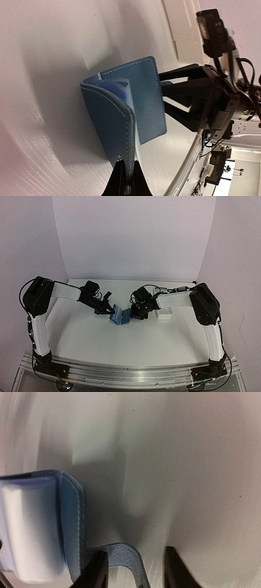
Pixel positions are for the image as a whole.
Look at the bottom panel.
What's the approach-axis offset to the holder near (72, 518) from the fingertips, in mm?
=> 21
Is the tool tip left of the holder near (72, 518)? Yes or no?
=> no
